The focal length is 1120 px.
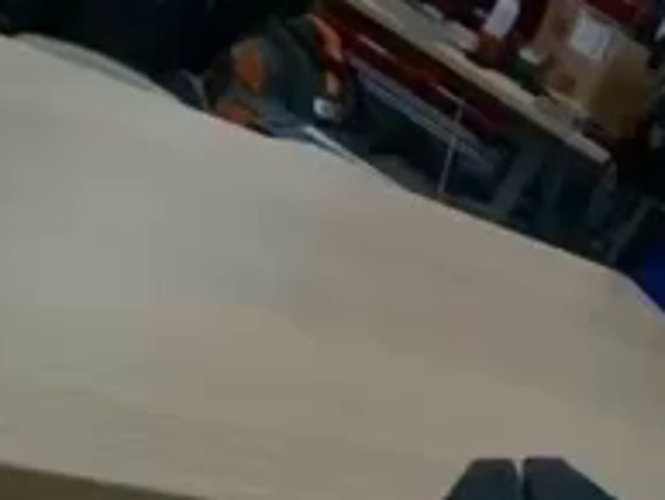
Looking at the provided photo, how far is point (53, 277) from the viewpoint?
0.221 metres

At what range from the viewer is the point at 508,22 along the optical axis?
130.06 inches

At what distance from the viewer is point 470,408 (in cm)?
26.4

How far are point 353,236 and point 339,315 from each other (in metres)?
0.059

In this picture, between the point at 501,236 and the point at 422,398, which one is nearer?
the point at 422,398

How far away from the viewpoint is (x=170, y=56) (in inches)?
117.05

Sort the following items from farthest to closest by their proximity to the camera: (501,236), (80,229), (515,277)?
(501,236) > (515,277) > (80,229)

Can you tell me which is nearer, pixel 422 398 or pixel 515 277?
pixel 422 398

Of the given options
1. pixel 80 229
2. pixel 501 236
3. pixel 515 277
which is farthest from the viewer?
pixel 501 236

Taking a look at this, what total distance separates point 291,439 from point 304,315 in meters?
0.057

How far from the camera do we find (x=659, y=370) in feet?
1.188

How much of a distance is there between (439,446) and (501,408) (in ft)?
0.132

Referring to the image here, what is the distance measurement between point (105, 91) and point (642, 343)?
0.643ft

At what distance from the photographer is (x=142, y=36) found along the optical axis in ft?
9.915

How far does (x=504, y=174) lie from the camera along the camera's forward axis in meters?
3.475

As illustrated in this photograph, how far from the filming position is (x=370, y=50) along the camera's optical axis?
320.6 centimetres

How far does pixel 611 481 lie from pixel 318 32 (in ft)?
8.712

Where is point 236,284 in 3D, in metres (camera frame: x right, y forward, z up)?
(-0.022, 0.260, -0.008)

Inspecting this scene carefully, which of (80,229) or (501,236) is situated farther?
(501,236)

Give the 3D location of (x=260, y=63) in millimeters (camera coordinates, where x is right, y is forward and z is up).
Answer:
(-168, 2771, 447)

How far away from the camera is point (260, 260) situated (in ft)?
0.918

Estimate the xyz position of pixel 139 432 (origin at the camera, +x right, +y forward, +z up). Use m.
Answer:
(-0.032, 0.189, -0.031)
